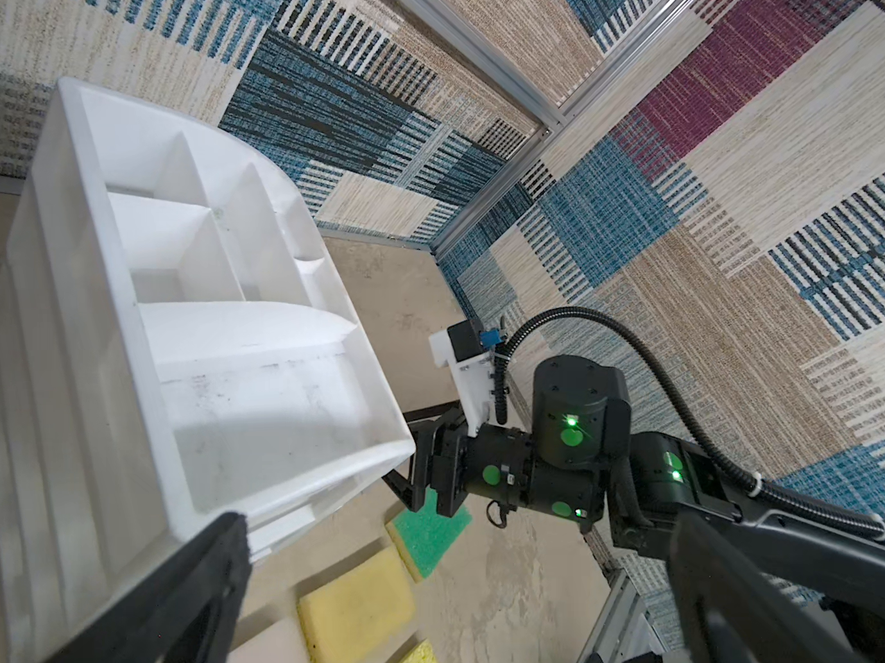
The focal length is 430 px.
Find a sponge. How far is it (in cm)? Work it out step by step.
Pixel: (358, 610)
Edges: (308, 646), (410, 586)
Size in the image = √((410 − 308)² + (646 − 586)²) = 118 px
Actual size ≈ 11.5 cm
Depth = focal length × actual size / size in the image = 430 × 11.5 / 118 = 41.9 cm
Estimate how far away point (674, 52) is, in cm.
75.9
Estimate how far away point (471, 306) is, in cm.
101.2
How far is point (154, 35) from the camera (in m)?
0.422
